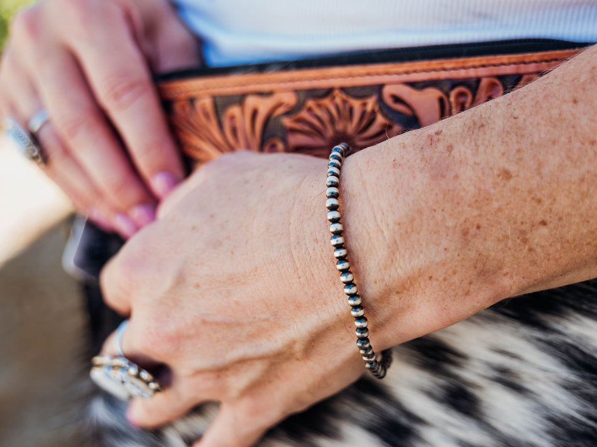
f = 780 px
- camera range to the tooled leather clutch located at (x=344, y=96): 0.236 metres.
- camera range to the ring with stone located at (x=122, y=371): 0.246 metres.
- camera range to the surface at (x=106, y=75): 0.269 metres.
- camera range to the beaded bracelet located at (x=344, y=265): 0.204 metres.
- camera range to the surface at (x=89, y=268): 0.291 metres.
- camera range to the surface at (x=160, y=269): 0.233 metres.
